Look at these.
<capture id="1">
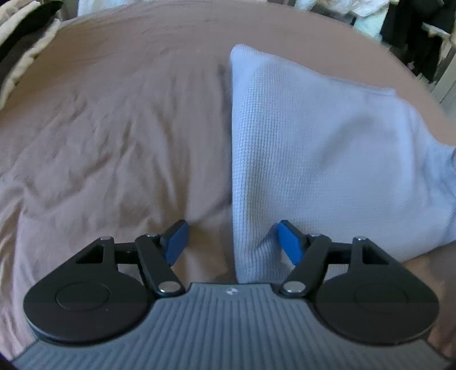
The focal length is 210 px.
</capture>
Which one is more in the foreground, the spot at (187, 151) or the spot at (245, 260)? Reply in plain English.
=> Of the spot at (187, 151) and the spot at (245, 260), the camera is closer to the spot at (245, 260).
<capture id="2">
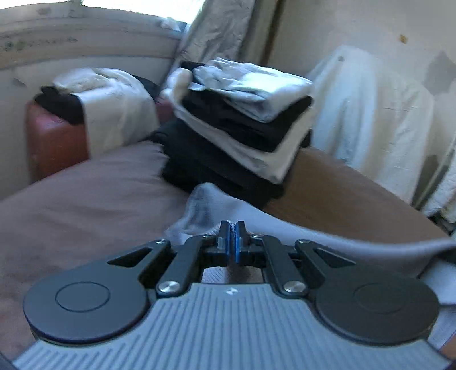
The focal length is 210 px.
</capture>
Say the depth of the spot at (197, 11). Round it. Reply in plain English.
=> The distance between the lens and the spot at (197, 11) is 75 cm.
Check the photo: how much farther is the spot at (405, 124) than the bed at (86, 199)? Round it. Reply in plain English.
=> With the bed at (86, 199) set to zero depth, the spot at (405, 124) sits at 47 cm.
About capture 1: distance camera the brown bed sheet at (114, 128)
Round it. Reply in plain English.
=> The camera is separated from the brown bed sheet at (114, 128) by 17 cm.
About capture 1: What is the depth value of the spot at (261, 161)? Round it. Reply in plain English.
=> By my estimate, the spot at (261, 161) is 15 cm from the camera.
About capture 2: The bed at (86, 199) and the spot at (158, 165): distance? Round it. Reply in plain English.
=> The real-world distance between the bed at (86, 199) and the spot at (158, 165) is approximately 17 cm.
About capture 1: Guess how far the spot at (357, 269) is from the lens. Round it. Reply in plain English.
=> The camera sees the spot at (357, 269) at a depth of 6 cm.
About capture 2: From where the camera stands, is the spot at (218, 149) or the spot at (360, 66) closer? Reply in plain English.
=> For the spot at (218, 149) versus the spot at (360, 66), closer to the camera is the spot at (218, 149).
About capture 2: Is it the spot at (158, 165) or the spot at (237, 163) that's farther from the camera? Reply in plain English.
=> Measured from the camera, the farther of the spot at (158, 165) and the spot at (237, 163) is the spot at (158, 165).
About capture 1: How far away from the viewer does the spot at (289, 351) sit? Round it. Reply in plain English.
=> From the lens, the spot at (289, 351) is about 4 cm away.
